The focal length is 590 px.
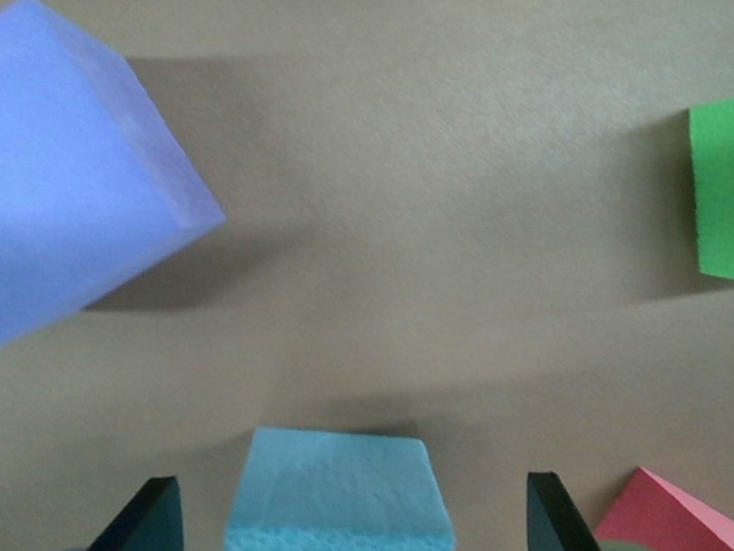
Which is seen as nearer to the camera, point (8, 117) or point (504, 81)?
point (8, 117)

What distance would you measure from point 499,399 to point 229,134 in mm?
130

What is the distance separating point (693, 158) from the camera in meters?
0.20

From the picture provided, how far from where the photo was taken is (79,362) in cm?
19.9

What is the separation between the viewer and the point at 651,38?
7.64 inches

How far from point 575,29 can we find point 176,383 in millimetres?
180

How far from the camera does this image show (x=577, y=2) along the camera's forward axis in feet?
0.63

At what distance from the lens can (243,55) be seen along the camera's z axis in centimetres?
18.9

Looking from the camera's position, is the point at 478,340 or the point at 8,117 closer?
the point at 8,117

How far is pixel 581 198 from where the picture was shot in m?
0.20

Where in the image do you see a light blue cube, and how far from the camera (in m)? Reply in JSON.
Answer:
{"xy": [334, 530], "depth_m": 0.155}

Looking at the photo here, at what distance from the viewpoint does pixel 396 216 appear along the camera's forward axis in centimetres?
19.8

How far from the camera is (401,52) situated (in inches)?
7.52

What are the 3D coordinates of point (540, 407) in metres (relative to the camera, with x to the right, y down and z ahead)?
(0.063, 0.048, 0.210)

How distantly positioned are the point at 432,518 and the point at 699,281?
128 millimetres

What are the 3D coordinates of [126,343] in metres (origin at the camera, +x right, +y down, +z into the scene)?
(-0.080, 0.023, 0.199)

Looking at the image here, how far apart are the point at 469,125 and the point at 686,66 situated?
0.08 metres

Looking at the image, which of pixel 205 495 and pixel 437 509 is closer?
pixel 437 509
